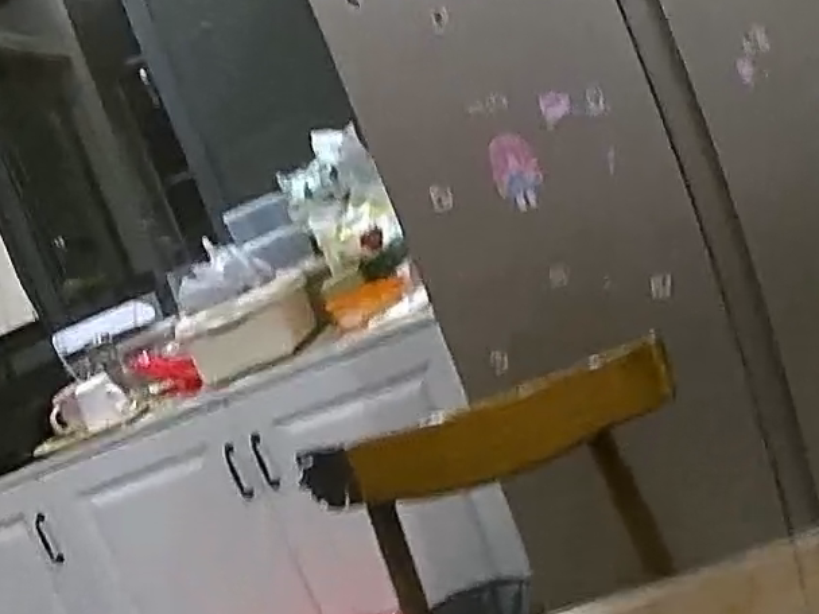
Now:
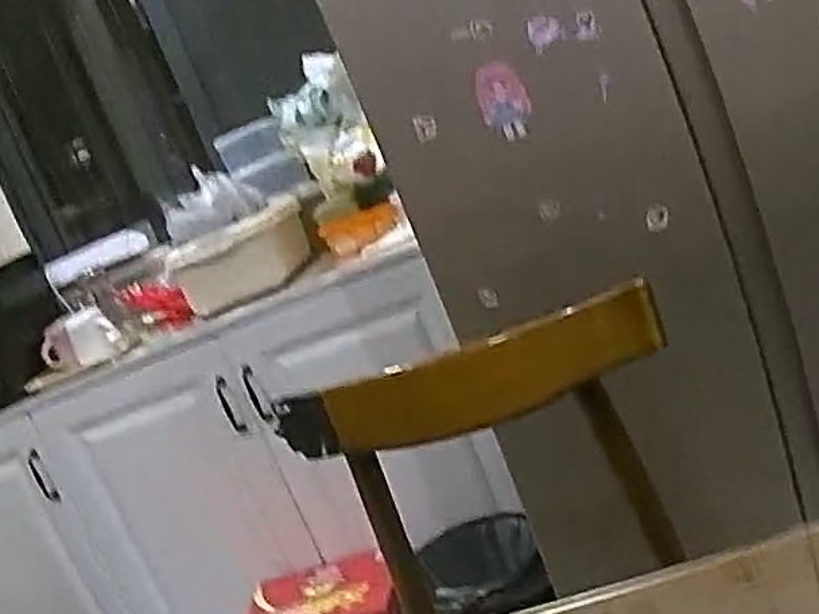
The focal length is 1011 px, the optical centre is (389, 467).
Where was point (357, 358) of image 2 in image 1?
[363, 424]
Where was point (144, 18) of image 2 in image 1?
[155, 94]
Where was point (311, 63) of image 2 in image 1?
[320, 140]
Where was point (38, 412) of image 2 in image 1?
[46, 476]
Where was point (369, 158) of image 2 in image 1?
[376, 232]
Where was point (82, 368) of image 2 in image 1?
[90, 433]
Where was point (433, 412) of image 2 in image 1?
[452, 465]
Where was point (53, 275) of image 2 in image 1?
[61, 343]
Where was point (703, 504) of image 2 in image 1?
[704, 561]
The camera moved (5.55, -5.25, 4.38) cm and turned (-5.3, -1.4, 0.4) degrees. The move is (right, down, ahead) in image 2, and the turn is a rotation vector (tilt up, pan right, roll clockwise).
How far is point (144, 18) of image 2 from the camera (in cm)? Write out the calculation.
Match in image 1: (155, 94)
Lens distortion: too large to triangulate
Depth ≈ 210.3 cm
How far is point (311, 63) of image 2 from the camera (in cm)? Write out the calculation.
Match in image 1: (320, 140)
Lens distortion: too large to triangulate
Depth ≈ 186.9 cm
